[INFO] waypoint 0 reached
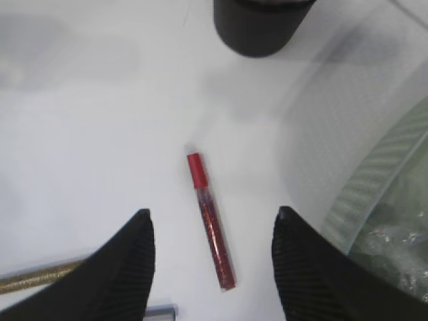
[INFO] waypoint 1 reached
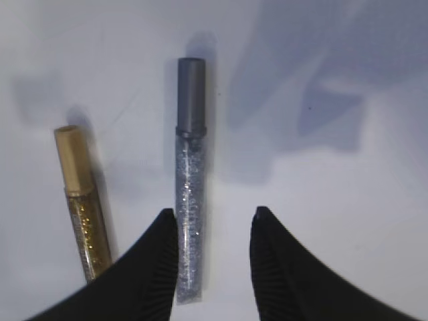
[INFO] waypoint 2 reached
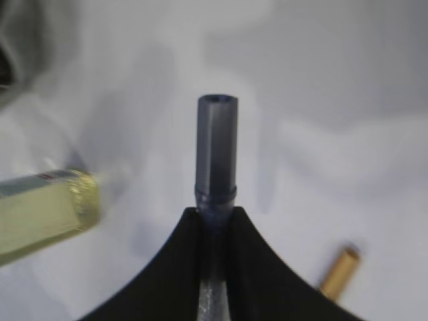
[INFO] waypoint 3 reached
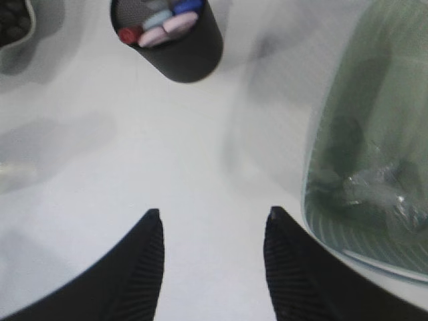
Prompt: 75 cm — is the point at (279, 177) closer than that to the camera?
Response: Yes

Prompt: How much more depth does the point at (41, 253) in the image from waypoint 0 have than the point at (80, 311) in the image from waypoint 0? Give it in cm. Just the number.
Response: 24.7

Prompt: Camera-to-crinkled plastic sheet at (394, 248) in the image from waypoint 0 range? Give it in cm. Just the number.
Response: 27.1

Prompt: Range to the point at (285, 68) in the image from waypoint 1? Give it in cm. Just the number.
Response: 13.9

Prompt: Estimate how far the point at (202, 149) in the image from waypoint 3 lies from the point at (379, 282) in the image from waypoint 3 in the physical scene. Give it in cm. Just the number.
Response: 21.6

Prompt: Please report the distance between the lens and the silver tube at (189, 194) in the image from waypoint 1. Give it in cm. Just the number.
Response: 15.8

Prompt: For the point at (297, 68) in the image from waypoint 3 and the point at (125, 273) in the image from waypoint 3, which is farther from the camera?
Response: point at (297, 68) in the image from waypoint 3

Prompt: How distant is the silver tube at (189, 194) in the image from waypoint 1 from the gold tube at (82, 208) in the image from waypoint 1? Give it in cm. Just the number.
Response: 5.5

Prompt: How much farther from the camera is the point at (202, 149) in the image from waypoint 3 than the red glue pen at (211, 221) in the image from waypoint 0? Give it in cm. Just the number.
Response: 5.8

